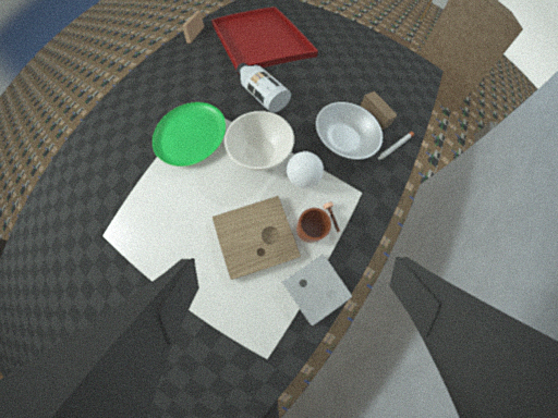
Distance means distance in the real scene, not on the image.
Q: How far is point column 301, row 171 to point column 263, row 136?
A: 5.4 inches
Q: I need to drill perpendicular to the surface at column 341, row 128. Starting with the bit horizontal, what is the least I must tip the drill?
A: 89°
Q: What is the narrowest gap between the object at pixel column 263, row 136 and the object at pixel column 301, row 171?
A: 0.3 inches
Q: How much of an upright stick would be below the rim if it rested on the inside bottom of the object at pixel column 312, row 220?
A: 1.8 inches
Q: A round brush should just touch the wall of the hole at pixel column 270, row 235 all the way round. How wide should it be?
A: 1.3 inches
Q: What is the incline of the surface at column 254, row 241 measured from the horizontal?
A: 0°
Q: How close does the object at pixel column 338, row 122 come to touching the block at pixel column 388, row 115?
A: 1.0 inches
